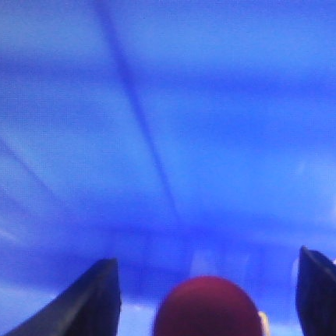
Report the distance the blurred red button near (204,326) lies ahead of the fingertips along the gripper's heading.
0.015m.
